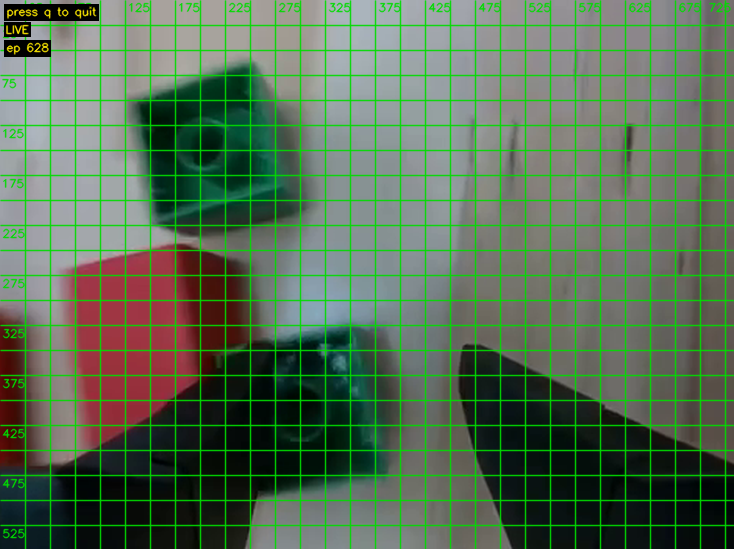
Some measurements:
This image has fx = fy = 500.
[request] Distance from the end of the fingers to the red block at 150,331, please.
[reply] Approx. 0.05 m
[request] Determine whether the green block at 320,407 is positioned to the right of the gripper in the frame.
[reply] No
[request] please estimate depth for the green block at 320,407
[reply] Approx. 0.11 m
